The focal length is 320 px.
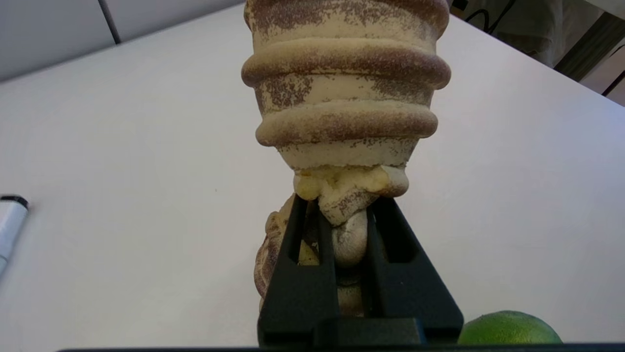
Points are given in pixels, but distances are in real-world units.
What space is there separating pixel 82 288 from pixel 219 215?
0.085 metres

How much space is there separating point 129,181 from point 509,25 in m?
1.244

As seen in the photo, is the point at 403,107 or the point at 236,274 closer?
the point at 403,107

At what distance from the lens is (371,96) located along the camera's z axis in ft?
0.268

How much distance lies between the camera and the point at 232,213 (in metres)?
0.217

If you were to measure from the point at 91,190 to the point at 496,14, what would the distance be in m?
1.271

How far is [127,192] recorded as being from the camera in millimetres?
216

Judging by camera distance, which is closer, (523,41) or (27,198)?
(27,198)

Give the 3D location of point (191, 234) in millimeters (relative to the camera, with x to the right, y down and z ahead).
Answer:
(-82, 35, 205)

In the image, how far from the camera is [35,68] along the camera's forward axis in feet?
0.890

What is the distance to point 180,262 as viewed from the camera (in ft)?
0.635

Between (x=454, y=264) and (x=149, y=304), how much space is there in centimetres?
19.5

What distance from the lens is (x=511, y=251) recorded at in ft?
0.751

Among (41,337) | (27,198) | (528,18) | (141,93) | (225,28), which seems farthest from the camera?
(528,18)

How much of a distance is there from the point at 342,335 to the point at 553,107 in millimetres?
391

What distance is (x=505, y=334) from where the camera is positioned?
15.0 centimetres

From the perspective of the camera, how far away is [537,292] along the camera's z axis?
213 mm

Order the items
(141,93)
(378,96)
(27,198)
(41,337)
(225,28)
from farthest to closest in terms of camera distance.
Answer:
(225,28) > (141,93) > (27,198) > (41,337) > (378,96)

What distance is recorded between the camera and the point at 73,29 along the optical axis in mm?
273

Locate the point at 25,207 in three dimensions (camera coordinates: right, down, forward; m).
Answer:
(-0.181, 0.017, 0.194)

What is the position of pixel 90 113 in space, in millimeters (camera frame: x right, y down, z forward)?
(-184, -54, 253)

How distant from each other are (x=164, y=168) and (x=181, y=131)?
3.8cm

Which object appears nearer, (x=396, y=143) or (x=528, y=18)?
(x=396, y=143)
